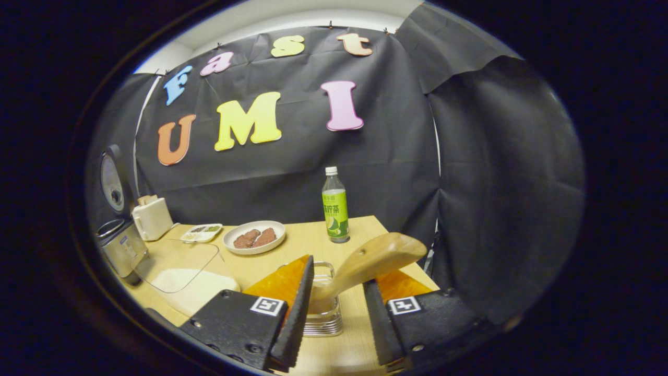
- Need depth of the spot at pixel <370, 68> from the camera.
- Maybe 621 mm.
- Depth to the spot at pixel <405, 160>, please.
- About 705 mm from the camera.
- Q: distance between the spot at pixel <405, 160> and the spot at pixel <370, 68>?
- Estimated: 578 mm.
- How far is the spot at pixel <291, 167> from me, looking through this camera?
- I'd estimate 703 mm.
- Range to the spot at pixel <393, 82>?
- Maybe 638 mm.
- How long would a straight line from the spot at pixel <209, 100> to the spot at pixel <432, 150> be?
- Approximately 1207 mm.
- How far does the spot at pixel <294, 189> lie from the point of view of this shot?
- It's 723 mm away.
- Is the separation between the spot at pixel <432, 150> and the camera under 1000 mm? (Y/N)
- Y
